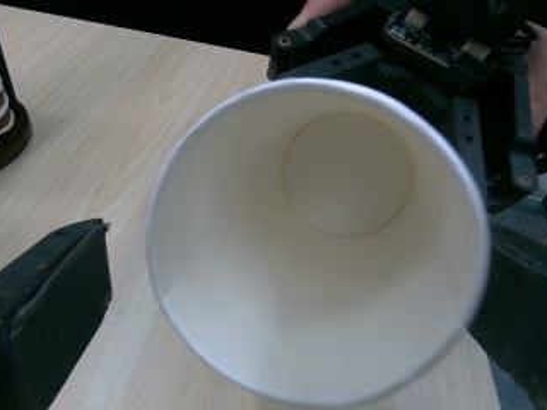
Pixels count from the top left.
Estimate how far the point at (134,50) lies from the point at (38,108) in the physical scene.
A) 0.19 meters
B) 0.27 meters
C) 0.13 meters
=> C
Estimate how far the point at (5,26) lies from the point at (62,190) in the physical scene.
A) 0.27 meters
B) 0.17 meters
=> A
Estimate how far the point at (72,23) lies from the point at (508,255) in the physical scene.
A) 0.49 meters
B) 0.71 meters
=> A
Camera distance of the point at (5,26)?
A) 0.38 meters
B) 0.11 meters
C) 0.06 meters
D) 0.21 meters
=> A
